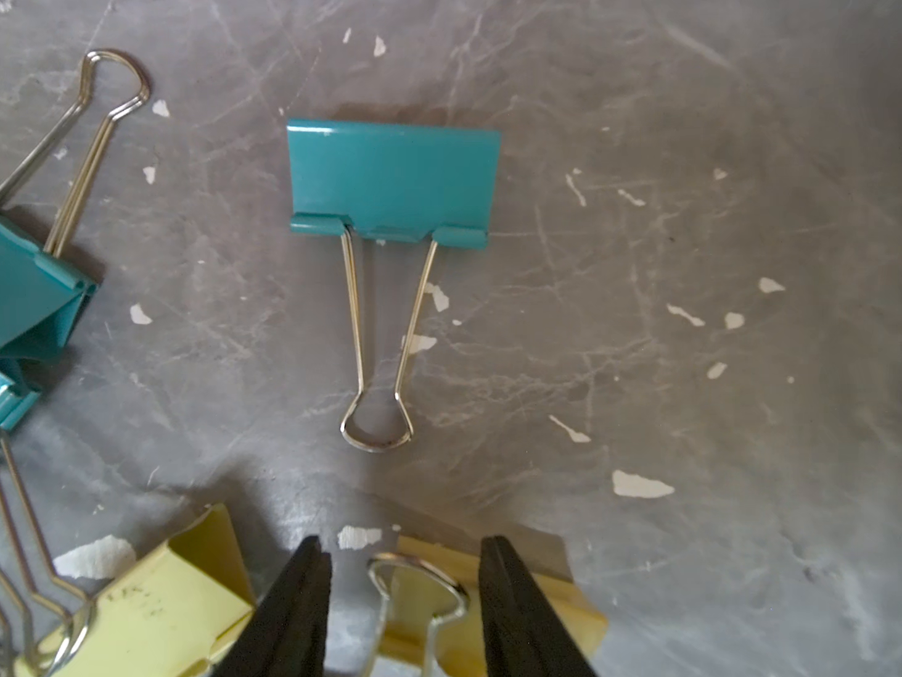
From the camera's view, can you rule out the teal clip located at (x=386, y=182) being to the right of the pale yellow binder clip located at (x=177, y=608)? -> No
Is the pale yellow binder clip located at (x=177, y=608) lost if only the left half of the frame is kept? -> No
